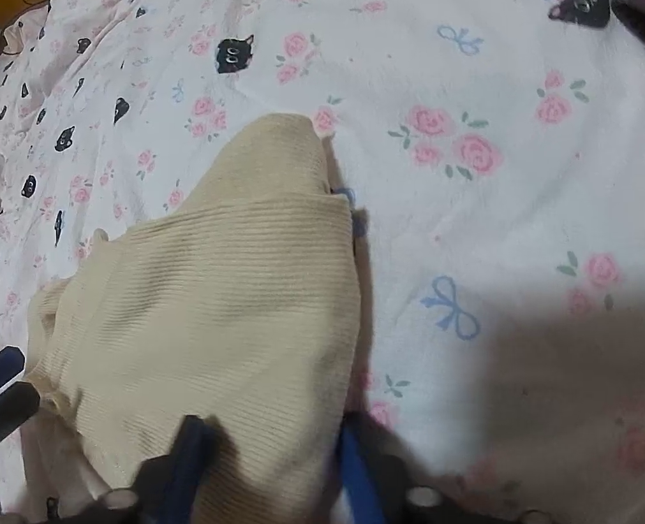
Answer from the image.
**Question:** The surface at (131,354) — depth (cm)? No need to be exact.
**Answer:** 14 cm

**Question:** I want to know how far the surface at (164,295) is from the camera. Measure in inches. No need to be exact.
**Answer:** 5 in

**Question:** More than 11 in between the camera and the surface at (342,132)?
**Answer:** No

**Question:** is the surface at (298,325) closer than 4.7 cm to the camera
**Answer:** No

